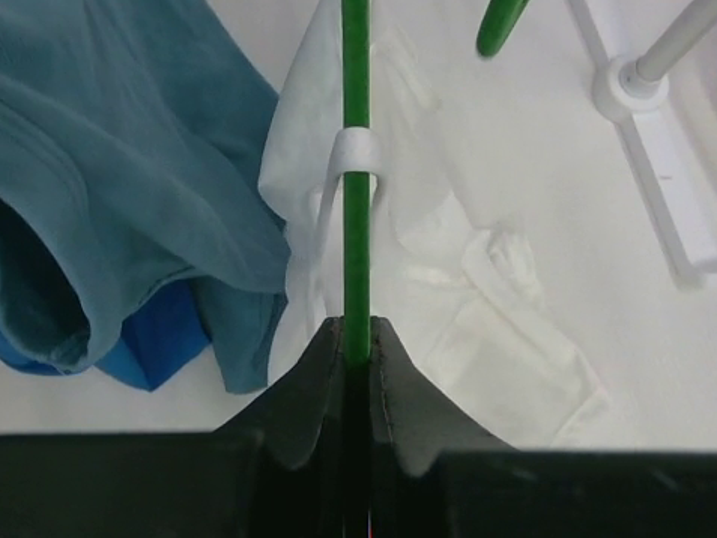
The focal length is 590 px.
Q1. Guess how far point (133, 8) is from the lens.
A1. The scene depth at point (133, 8) is 349 millimetres.

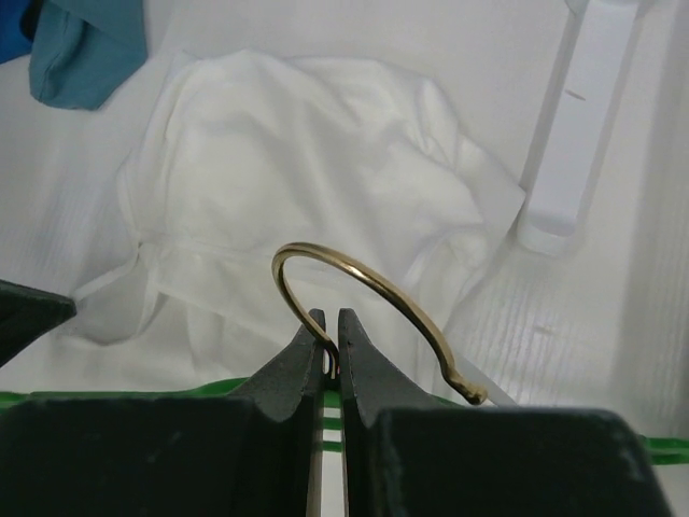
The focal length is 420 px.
Q2. Guess how far point (656, 228) is from the lens.
A2. The scene depth at point (656, 228) is 259 millimetres.

